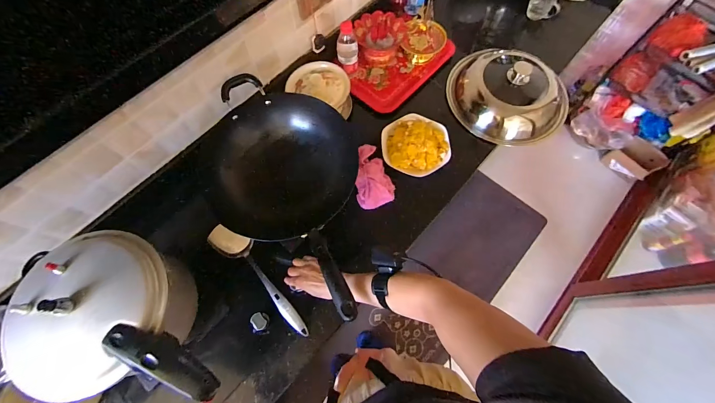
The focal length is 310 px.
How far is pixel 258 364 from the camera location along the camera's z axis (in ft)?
2.293

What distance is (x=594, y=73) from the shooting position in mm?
1767

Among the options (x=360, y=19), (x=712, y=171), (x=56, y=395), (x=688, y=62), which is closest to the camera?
(x=56, y=395)

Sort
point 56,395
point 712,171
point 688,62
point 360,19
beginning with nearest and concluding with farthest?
1. point 56,395
2. point 360,19
3. point 688,62
4. point 712,171

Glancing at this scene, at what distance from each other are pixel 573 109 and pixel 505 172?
558mm

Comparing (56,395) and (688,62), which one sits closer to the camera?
(56,395)

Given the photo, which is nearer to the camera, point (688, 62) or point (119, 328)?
point (119, 328)

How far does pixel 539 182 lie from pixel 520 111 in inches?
45.99

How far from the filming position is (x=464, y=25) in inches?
55.65

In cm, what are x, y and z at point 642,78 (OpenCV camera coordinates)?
(145.6, -62.5, 155.7)

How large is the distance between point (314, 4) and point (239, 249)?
675 millimetres

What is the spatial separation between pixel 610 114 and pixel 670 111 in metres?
0.234

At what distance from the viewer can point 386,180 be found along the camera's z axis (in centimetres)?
85.6

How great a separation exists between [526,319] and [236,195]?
4.903 ft

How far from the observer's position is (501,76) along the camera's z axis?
101.5 centimetres

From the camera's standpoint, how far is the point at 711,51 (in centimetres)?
132.3

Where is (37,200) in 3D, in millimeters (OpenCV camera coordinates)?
(-639, -1, 609)

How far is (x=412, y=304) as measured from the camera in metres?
0.487

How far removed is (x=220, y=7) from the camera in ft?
1.625

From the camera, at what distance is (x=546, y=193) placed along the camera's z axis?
1895 mm

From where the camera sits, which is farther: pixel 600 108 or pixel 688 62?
pixel 600 108

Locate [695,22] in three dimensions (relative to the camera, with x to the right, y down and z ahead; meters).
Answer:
(1.495, -0.792, 1.349)

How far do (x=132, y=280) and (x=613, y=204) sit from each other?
2.229 m
